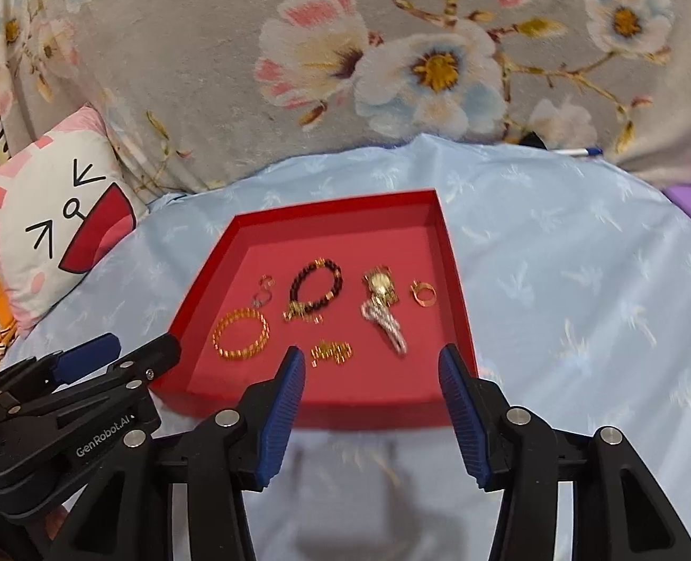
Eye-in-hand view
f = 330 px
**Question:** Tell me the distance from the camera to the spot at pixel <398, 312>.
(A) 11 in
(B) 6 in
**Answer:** (A)

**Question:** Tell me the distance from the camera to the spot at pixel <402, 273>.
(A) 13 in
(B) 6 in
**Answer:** (A)

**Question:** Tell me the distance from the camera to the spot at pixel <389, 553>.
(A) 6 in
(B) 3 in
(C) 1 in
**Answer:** (A)

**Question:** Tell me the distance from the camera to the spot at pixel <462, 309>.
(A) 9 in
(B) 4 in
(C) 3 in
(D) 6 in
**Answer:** (A)

